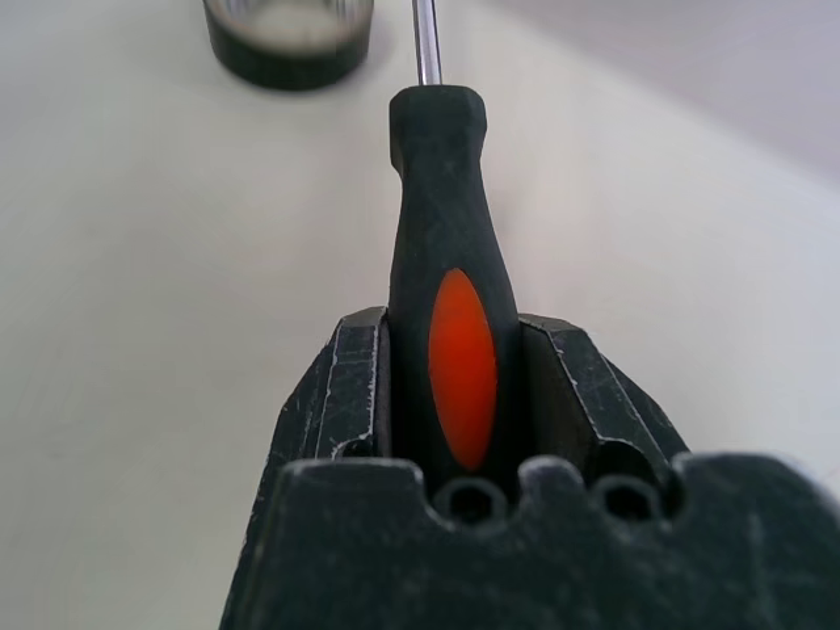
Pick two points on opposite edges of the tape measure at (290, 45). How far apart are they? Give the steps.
Physical size ≈ 5.0 cm
Edges: (211, 45), (368, 45)
Size in pixels = 368 − 211 = 157 px
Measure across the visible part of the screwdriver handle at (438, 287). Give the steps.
Physical size ≈ 2.1 cm
Edges: (390, 289), (511, 286)
Size in pixels = √((511 − 390)² + (289 − 286)²) = 121 px
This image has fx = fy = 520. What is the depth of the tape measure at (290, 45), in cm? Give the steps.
Distance = focal length × physical size / size in pixels = 520 × 5.0 / 157 = 16.6 cm
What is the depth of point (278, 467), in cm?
5.9
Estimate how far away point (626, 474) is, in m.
0.062
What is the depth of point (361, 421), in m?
0.062
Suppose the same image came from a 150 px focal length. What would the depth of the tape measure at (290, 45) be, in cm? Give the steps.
Distance = focal length × physical size / size in pixels = 150 × 5.0 / 157 = 4.8 cm
